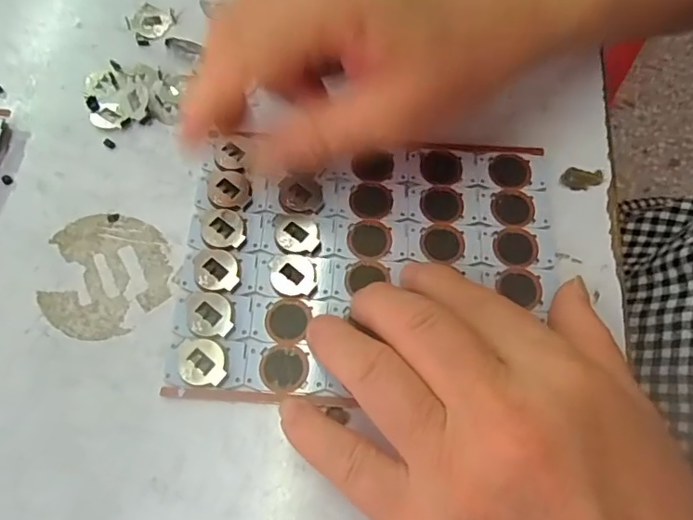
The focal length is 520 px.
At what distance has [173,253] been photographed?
0.216 m

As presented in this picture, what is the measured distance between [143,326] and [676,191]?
120.8cm

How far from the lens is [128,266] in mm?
213

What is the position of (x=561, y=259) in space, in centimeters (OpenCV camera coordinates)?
(8.9, 0.0, 21.7)

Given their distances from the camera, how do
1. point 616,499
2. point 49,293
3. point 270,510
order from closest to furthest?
1. point 616,499
2. point 270,510
3. point 49,293

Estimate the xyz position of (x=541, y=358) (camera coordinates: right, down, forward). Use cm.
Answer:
(5.4, 2.7, 14.4)

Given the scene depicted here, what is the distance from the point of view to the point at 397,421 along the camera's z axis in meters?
0.149

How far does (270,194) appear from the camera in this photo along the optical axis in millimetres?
223

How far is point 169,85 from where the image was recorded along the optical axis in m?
0.245

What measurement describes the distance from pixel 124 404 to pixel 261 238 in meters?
0.081

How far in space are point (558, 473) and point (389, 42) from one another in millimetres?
132

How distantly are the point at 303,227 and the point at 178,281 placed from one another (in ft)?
0.179

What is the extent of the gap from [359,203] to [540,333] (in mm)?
98

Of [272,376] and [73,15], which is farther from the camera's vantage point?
[73,15]

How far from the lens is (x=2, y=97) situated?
240 millimetres

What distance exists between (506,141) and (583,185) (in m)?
0.039

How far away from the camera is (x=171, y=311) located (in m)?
0.205

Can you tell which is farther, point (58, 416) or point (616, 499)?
point (58, 416)

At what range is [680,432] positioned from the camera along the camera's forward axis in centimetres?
21.0

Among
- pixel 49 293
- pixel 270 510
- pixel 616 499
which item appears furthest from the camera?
pixel 49 293

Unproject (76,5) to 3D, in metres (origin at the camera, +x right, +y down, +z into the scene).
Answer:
(-0.135, -0.128, 0.262)

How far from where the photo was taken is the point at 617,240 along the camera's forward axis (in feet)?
0.728

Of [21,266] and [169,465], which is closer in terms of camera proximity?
[169,465]
